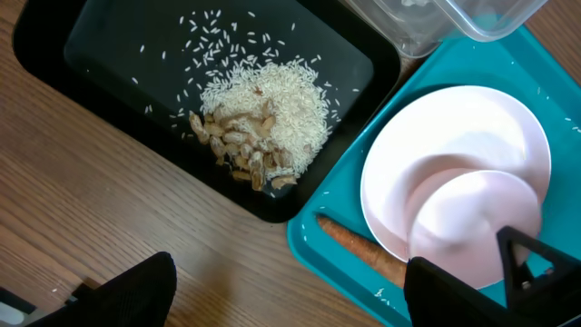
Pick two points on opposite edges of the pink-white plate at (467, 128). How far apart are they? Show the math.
Physical size ≈ 18.4 cm
Edge pixels: (361, 202), (539, 124)
Size in pixels = √((539 − 361)² + (202 − 124)²) = 194 px
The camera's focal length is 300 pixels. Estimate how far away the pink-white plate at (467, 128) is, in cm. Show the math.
Distance = focal length × physical size ÷ size in pixels = 300 × 18.4 ÷ 194 = 28.5 cm
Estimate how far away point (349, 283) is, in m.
0.330
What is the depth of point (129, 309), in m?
0.070
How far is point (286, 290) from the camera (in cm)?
33.4
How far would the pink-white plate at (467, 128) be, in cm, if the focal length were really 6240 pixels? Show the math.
Distance = focal length × physical size ÷ size in pixels = 6240 × 18.4 ÷ 194 = 591.8 cm
